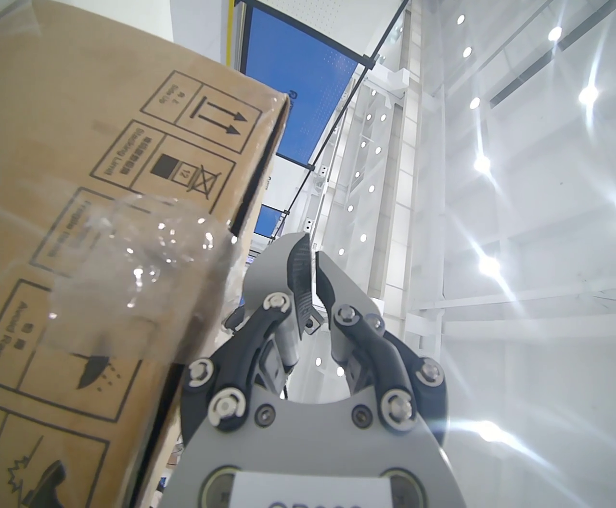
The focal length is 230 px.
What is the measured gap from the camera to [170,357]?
0.074 metres

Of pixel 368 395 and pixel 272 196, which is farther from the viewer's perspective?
pixel 272 196

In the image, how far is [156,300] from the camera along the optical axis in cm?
7.8

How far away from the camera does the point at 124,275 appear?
7.7 cm

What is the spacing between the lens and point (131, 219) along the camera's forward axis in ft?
0.277

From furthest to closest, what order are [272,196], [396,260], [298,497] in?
[396,260] → [272,196] → [298,497]

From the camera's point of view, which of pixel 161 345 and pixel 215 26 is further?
pixel 215 26

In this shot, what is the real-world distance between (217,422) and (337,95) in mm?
2595

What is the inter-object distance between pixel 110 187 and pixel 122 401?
0.077 m

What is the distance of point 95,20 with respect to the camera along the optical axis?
0.108 metres

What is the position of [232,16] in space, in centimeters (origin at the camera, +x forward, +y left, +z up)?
(163.4, 63.3, 182.6)

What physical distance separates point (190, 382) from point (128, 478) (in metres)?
0.033

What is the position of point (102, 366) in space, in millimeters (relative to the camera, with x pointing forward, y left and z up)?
(66, 65, -34)

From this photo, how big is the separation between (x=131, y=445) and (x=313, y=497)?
0.185 feet

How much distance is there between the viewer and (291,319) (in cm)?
8.8

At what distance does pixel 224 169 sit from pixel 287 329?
0.079 m

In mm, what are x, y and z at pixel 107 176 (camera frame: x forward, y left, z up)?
(86, 82, 31)

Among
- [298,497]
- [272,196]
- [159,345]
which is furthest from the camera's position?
[272,196]

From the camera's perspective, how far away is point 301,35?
1.758 m

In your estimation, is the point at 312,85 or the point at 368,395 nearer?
the point at 368,395

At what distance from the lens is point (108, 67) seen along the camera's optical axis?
103 millimetres

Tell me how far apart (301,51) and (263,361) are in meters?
2.501

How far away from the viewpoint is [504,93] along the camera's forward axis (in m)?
3.779
